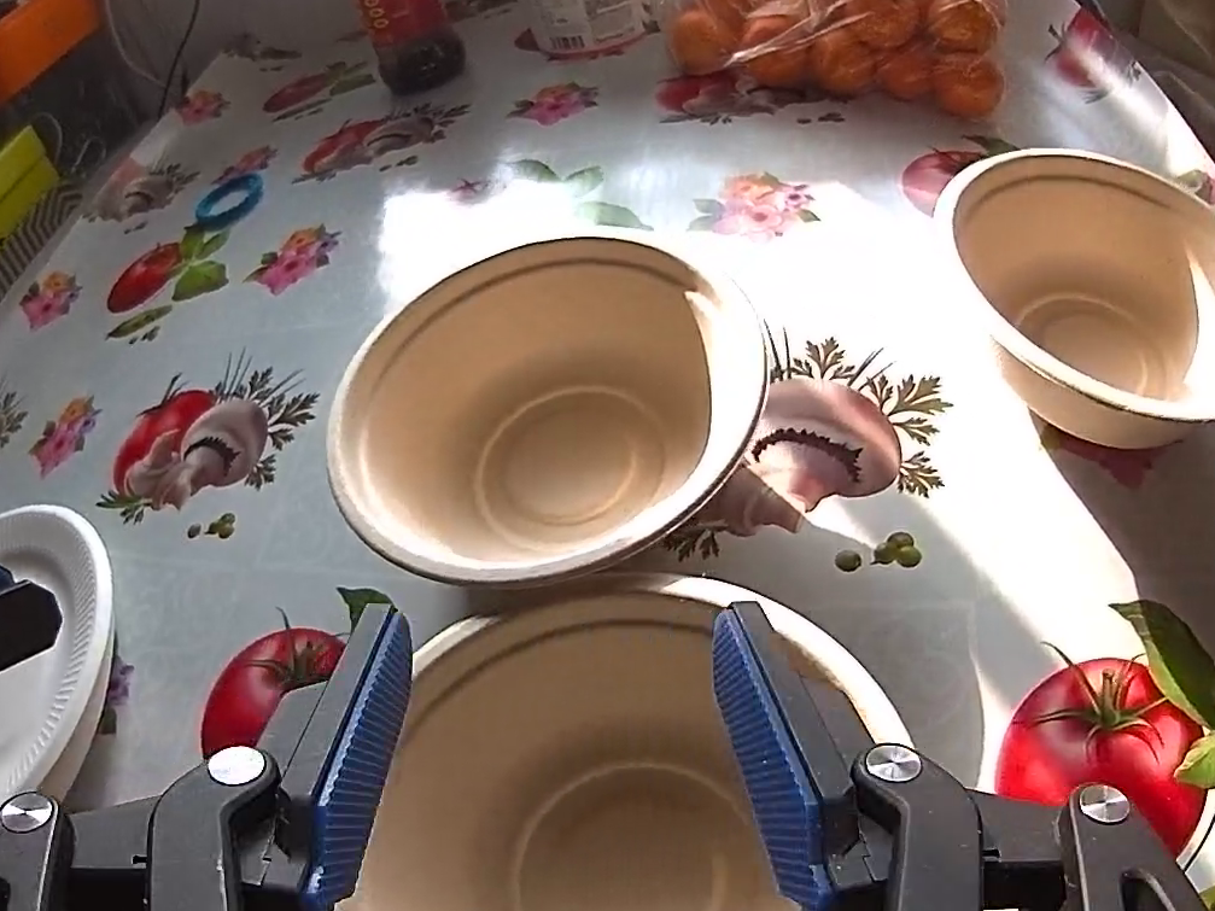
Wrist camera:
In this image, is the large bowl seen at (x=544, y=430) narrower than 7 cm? No
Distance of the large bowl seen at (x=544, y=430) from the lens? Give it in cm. 25.7 cm
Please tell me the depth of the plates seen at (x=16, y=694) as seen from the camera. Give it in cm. 24.9 cm
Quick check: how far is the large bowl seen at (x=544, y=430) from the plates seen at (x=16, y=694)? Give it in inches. 10.3 in
